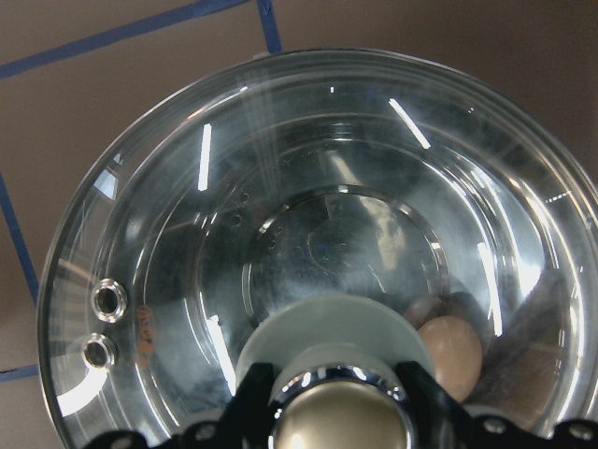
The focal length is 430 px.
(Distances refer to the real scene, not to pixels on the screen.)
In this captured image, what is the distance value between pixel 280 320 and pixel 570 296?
12.9 cm

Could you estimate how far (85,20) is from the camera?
312 mm

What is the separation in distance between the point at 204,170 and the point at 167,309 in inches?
2.91

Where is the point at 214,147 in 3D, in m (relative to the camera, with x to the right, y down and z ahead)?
(-0.043, -0.035, 0.204)

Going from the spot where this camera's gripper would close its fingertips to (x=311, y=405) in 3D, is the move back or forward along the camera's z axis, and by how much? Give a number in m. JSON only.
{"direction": "back", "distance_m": 0.038}

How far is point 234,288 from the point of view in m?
0.25

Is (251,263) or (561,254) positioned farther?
(251,263)

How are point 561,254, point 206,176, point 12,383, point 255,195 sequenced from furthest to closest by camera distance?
point 12,383 > point 255,195 > point 206,176 > point 561,254

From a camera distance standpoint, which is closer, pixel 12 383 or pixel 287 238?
pixel 287 238

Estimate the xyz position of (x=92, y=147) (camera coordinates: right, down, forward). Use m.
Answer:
(-0.162, -0.057, 0.328)

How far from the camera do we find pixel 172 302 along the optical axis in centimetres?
22.4

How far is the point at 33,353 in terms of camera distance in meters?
0.36

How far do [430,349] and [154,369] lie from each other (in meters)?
0.15

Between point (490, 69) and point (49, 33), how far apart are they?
12.42 inches

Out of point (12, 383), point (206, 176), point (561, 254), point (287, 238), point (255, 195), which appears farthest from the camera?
point (12, 383)

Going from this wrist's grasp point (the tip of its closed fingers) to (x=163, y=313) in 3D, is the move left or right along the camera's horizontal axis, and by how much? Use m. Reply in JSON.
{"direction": "left", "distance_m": 0.083}

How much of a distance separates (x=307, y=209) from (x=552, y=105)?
0.18 metres

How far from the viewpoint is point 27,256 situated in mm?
350

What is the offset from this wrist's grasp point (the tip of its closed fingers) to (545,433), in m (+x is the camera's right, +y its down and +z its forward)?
(0.047, -0.009, -0.056)

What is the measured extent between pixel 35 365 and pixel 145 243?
0.25 meters

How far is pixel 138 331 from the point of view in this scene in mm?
211

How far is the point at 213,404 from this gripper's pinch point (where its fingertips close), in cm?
8.8

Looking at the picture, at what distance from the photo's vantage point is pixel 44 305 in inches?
7.51

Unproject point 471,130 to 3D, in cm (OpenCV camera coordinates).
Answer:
(7.3, -4.0, 18.9)

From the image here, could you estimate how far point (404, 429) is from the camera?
12.2 centimetres

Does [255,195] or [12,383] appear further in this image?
[12,383]

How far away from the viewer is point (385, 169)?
22.3cm
